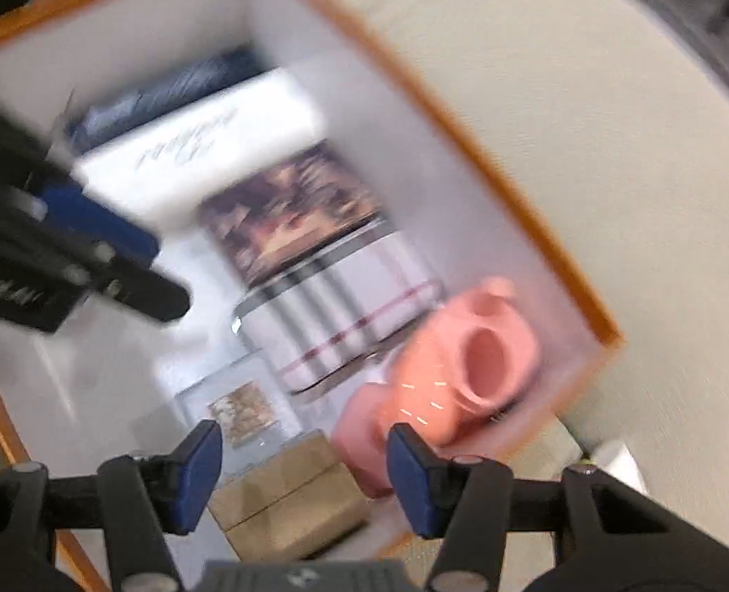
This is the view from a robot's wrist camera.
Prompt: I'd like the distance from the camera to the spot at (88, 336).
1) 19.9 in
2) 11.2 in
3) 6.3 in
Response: 2)

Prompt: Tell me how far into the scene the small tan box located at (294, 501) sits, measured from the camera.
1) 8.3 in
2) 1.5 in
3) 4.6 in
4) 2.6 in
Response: 1)

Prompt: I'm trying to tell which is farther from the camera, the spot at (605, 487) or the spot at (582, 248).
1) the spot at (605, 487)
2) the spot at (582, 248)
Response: 2)

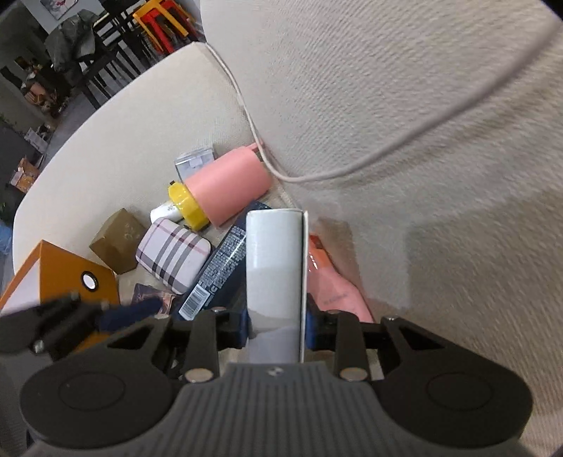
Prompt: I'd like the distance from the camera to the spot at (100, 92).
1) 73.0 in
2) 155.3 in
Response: 1)

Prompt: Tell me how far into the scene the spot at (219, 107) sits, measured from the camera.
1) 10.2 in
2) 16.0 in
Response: 1)

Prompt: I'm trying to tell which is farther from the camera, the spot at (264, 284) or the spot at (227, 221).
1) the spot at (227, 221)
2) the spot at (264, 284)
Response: 1)

